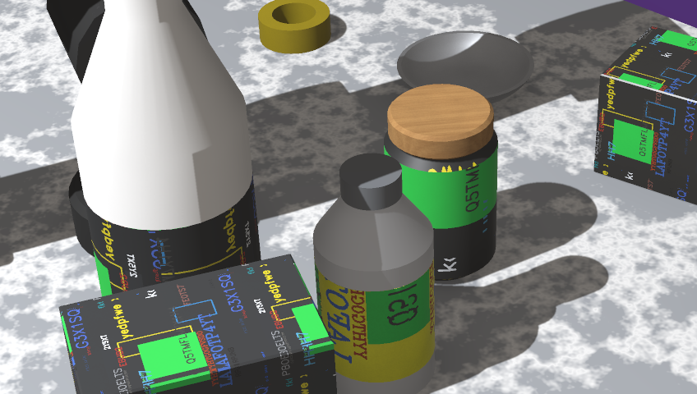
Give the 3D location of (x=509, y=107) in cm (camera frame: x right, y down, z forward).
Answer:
(10.8, -6.0, 97.4)

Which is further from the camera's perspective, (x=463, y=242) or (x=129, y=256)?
(x=463, y=242)

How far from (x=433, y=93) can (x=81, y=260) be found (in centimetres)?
23.1

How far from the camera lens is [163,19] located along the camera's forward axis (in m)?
0.593

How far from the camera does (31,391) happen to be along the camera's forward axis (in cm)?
76.5

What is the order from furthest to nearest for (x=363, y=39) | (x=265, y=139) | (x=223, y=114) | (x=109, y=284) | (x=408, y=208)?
(x=363, y=39) > (x=265, y=139) > (x=408, y=208) > (x=109, y=284) > (x=223, y=114)

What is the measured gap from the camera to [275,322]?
55.6cm

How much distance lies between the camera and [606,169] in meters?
0.901

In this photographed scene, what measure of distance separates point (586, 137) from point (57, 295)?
35.1cm

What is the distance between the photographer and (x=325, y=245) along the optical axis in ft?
2.321

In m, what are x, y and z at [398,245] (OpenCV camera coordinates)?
(0.024, 0.023, 0.698)

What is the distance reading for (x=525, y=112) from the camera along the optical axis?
967 millimetres

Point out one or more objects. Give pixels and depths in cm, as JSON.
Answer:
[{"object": "bowl", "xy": [468, 63], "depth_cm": 101.4}]

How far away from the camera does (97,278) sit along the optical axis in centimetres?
84.1

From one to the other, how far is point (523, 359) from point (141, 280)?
0.751 feet

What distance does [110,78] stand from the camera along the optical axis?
1.968 ft

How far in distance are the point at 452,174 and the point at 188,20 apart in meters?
0.219

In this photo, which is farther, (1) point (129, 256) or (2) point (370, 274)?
(2) point (370, 274)
